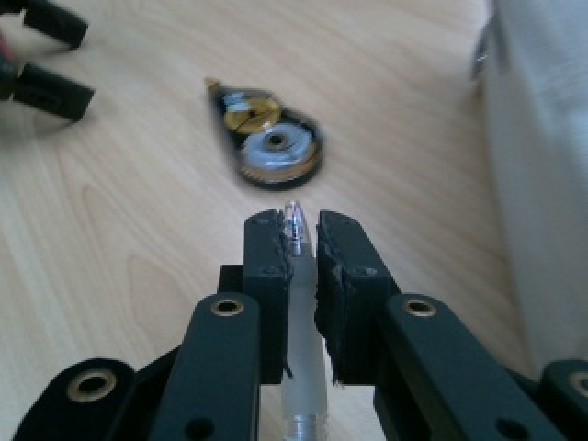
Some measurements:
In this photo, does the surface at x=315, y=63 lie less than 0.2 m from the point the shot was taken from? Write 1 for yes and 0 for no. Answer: 0
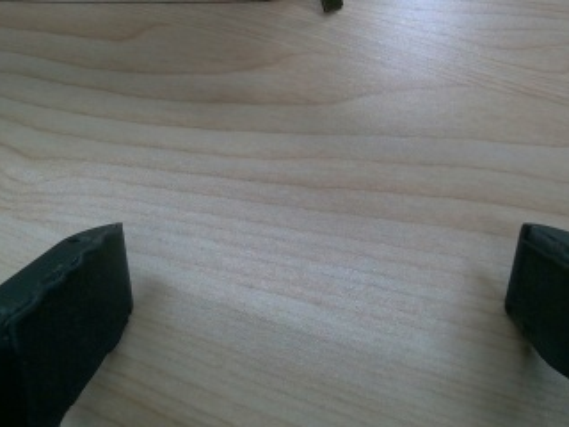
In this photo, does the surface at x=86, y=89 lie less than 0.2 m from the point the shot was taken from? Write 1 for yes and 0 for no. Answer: 1
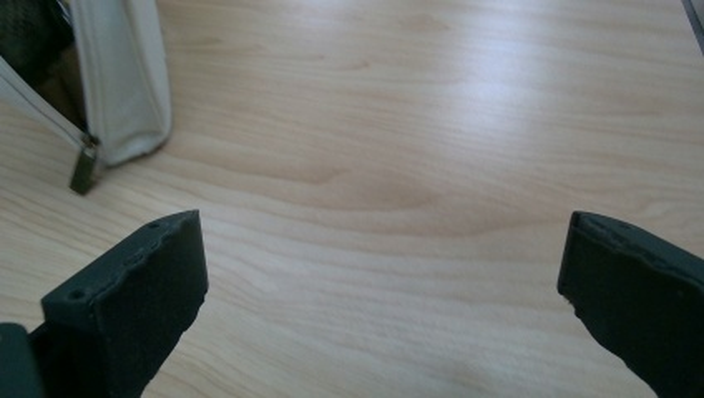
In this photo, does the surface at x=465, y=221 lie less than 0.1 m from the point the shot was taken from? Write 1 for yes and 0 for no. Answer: 0
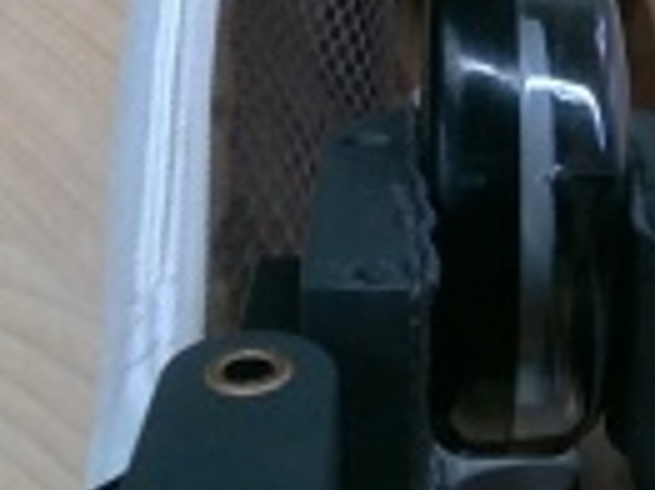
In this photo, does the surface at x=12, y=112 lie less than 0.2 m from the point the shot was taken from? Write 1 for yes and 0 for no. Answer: 0
